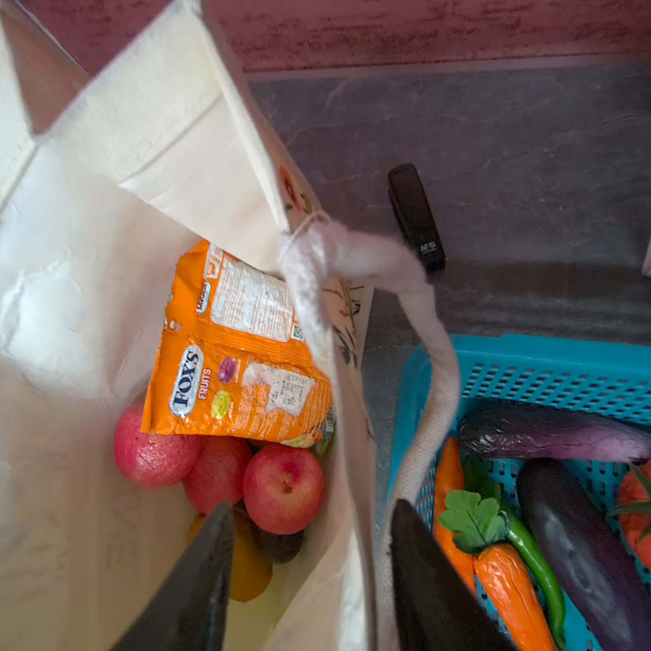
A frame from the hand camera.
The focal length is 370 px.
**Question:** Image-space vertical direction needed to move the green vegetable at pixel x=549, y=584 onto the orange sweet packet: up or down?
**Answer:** up

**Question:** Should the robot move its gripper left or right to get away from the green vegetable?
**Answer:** left

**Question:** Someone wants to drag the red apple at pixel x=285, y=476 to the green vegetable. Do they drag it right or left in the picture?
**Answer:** right

